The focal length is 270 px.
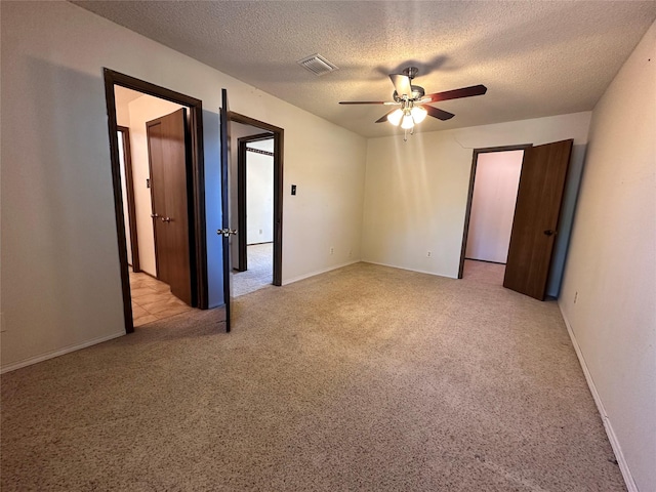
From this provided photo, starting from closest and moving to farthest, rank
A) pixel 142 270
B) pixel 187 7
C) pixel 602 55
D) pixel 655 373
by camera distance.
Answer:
pixel 655 373
pixel 187 7
pixel 602 55
pixel 142 270

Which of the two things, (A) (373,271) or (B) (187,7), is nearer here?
(B) (187,7)

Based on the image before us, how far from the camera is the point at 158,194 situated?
329 cm

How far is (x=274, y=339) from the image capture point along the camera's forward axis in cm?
239

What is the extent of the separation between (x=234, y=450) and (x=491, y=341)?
226 cm

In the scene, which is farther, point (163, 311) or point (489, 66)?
point (163, 311)

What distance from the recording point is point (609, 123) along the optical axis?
2.52 m

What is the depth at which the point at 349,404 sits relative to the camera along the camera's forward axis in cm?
167

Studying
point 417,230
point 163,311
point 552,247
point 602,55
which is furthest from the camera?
point 417,230

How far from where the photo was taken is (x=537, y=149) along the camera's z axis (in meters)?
3.61

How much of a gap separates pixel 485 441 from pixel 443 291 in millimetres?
2532

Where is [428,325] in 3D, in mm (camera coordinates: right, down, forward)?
(1027, 808, 2764)

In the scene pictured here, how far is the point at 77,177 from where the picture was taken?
1.97 m

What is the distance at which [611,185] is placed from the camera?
220cm

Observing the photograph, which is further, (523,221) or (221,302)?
(523,221)

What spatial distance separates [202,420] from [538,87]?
4.02 m

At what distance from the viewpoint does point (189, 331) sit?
2484mm

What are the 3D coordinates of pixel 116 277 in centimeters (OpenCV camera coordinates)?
(-175, 26, 225)

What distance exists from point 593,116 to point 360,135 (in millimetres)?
3127

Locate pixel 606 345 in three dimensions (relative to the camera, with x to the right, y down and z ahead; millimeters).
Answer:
(1817, 653, 1774)

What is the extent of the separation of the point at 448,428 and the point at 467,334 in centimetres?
128

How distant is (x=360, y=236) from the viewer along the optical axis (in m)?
5.48

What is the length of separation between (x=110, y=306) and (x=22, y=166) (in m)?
1.15
